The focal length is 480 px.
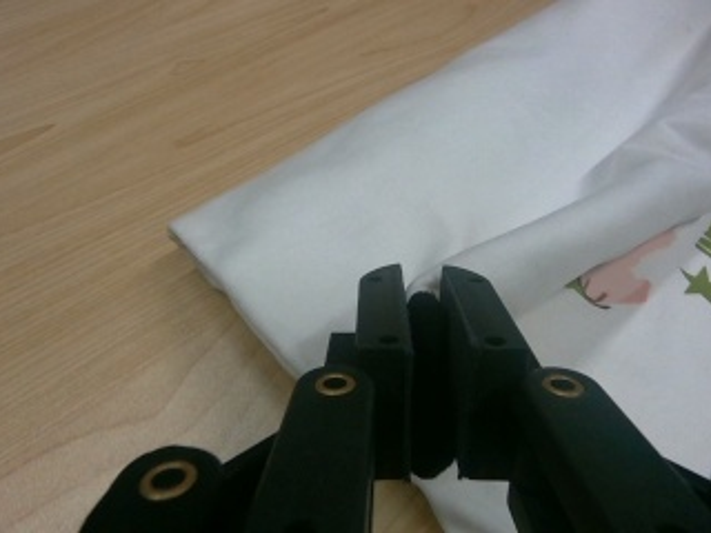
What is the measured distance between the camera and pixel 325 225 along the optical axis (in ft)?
0.58

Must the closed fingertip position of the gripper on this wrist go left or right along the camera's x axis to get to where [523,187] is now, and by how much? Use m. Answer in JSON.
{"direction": "right", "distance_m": 0.052}

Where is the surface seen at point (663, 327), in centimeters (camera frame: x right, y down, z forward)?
(10.6, 2.1, 16.1)

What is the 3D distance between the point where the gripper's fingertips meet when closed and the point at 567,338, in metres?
0.07

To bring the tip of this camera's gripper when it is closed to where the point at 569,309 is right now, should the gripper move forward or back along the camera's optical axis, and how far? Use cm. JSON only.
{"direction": "forward", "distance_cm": 5.2}

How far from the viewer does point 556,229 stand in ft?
0.53

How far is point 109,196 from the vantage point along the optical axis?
0.20 metres

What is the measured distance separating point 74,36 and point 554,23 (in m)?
0.27

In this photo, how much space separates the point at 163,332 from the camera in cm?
16.2

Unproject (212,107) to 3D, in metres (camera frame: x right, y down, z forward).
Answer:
(-0.071, -0.079, 0.241)

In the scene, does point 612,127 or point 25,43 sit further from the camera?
point 25,43

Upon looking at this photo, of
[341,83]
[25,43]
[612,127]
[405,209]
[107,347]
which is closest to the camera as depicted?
[107,347]

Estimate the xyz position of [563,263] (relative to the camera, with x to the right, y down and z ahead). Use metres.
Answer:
(0.071, -0.001, 0.161)

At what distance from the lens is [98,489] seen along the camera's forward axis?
0.13m

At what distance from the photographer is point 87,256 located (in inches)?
7.17

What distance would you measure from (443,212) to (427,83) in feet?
0.28

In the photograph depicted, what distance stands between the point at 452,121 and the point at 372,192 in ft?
0.18

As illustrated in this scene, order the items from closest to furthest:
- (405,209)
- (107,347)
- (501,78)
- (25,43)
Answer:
1. (107,347)
2. (405,209)
3. (501,78)
4. (25,43)

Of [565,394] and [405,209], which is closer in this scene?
[565,394]

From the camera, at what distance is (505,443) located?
0.246 ft

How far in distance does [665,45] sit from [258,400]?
24.4 cm

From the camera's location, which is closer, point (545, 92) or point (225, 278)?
point (225, 278)

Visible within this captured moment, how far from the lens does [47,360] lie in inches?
6.13

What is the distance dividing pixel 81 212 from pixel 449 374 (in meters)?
0.17

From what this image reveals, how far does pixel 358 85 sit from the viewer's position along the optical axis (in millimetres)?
253

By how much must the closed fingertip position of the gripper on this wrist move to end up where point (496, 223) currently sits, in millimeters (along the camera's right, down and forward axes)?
(39, -23, 68)

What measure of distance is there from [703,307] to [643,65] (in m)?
0.12
